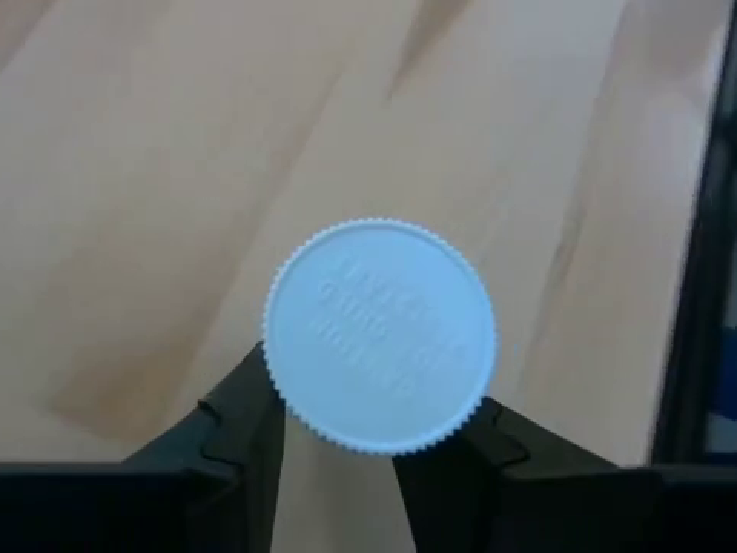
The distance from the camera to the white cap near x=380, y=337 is 2 inches.
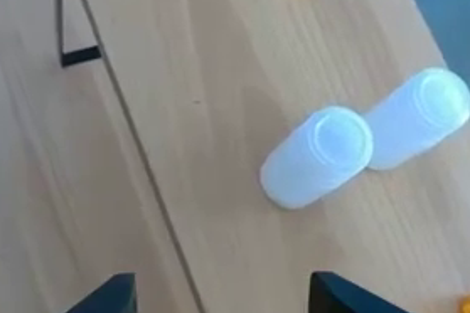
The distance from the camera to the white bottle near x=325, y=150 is 9 inches.
